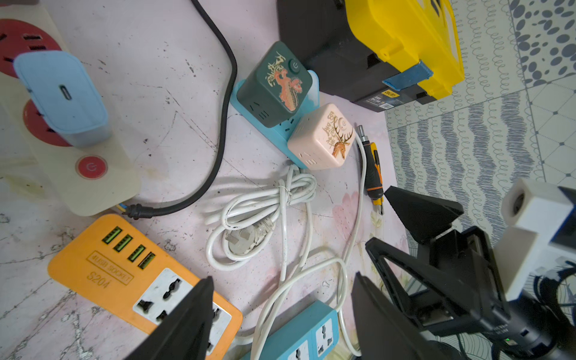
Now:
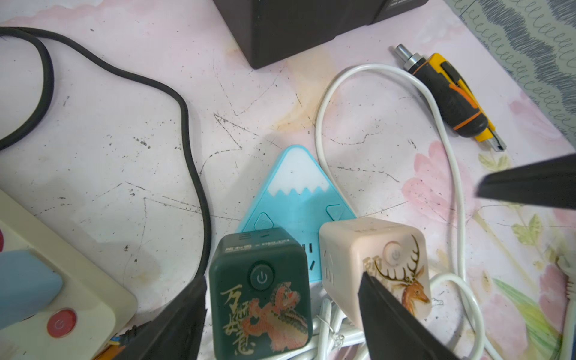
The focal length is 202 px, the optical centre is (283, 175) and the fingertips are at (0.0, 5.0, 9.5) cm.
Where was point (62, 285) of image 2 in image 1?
[108, 137]
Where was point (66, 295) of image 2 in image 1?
[105, 147]
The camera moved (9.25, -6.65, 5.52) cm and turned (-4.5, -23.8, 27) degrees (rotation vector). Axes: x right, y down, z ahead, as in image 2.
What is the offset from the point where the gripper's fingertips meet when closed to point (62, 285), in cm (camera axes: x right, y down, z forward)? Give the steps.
In image 1: (108, 137)
Lens distortion: small
With the camera's turn undone = (108, 137) rotated by (4.5, 23.8, -27) degrees = (217, 180)
Disparity in x = 217 - 62 = 155 px
Pixels from centre = 217 - 283 = -66 px
Depth = (focal length × move right - pixels from centre × move ahead) / disparity = (202 × 9.25 - (-66) × 5.52) / 155 = (1868.5 - (-364.32)) / 155 = 2232.82 / 155 = 14.4 cm
Right of the camera ≈ -15.8 cm
Down from the camera ≈ 7.4 cm
From the fingertips = (right, down, depth) - fingertips = (-15.8, 7.4, 14.4) - (0.0, 5.0, 9.5) = (-15.8, 2.4, 4.9) cm
Would closing now pinch that exact spot? no
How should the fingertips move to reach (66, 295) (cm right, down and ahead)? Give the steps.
In image 1: (105, 147)
Lens distortion: small
With the camera's turn undone = (105, 147) rotated by (4.5, 23.8, -27) degrees = (219, 188)
Disparity in x = 219 - 66 = 153 px
Pixels from centre = 219 - 283 = -64 px
Depth = (focal length × move right - pixels from centre × move ahead) / disparity = (202 × 9.25 - (-64) × 5.52) / 153 = (1868.5 - (-353.28)) / 153 = 2221.78 / 153 = 14.5 cm
Right of the camera ≈ -15.6 cm
Down from the camera ≈ 8.2 cm
From the fingertips = (right, down, depth) - fingertips = (-15.6, 8.2, 14.5) - (0.0, 5.0, 9.5) = (-15.6, 3.2, 5.0) cm
Would closing now pinch that exact spot? no
